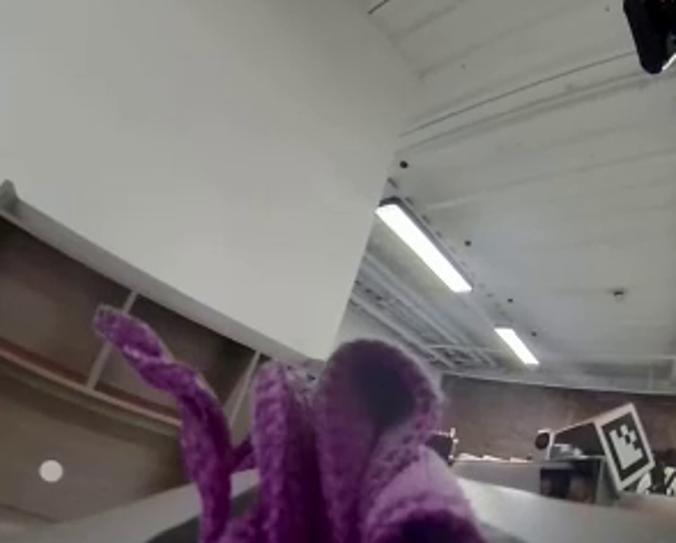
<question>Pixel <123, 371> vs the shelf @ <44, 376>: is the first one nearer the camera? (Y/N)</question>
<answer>N.</answer>
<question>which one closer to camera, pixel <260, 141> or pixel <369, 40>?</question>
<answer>Pixel <260, 141>.</answer>
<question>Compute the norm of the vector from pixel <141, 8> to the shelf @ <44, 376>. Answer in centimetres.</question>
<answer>~99.4 cm.</answer>
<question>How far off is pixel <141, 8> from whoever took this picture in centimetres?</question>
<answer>~76.7 cm.</answer>
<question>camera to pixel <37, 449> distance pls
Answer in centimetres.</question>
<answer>~50.8 cm.</answer>
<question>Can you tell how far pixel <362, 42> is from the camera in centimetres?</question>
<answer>~147.7 cm.</answer>
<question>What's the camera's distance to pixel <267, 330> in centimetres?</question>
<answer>~99.1 cm.</answer>
